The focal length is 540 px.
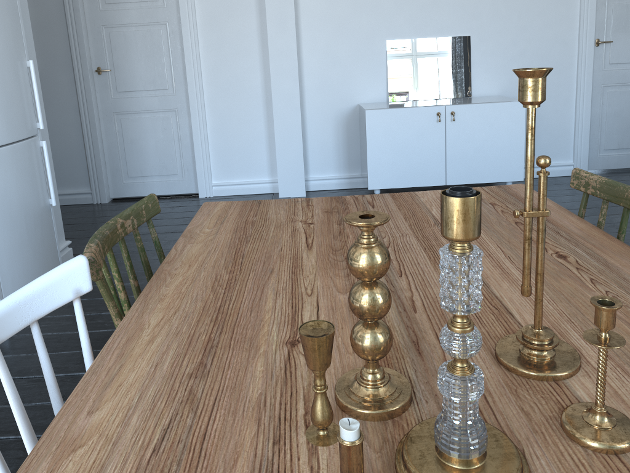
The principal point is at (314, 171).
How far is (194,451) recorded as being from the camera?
623 mm

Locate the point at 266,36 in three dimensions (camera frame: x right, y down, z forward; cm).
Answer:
(-40, -111, 446)

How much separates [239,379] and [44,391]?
5.27 ft

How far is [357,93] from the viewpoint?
15.0 ft

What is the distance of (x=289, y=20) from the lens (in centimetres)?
424

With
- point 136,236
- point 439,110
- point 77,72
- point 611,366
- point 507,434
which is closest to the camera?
point 507,434

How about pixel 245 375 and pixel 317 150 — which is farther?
pixel 317 150

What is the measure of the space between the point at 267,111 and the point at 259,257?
345 cm

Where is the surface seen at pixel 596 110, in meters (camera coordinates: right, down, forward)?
(2.44, -0.53, 4.69)

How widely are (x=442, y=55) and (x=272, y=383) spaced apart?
4108mm

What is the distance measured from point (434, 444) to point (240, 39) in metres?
4.18

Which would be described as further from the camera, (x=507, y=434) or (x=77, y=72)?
(x=77, y=72)

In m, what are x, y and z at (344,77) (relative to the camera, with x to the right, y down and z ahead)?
(0.25, -0.79, 4.54)

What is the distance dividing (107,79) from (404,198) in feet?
11.9

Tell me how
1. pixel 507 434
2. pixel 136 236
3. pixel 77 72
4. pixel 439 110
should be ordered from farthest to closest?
pixel 77 72 > pixel 439 110 > pixel 136 236 > pixel 507 434

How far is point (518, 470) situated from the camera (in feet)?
1.79

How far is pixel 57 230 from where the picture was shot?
3244 mm

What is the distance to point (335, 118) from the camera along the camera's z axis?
4.61m

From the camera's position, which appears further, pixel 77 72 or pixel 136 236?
pixel 77 72

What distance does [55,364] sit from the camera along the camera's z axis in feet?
7.11

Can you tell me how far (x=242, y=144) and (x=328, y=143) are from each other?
0.74 metres

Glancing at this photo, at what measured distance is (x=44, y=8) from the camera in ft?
14.4

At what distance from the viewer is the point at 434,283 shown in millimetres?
1041
